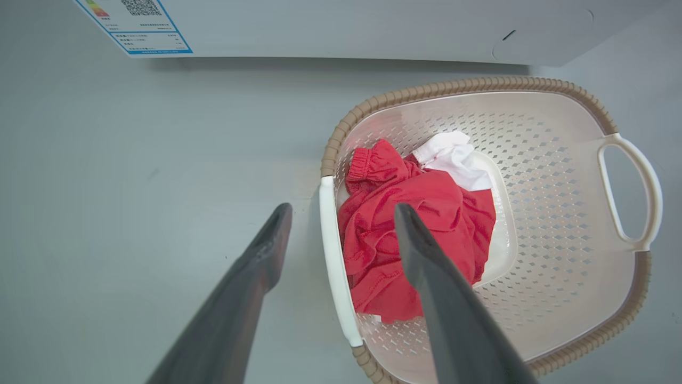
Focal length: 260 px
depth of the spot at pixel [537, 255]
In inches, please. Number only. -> 11.9
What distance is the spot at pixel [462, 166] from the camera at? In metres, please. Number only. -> 0.282
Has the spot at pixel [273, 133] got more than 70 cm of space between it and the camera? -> Nope.
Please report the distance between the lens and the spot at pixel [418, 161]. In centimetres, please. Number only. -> 28.1
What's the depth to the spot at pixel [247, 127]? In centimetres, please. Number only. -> 31.4
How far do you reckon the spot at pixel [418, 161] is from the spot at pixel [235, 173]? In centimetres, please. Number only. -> 21.0
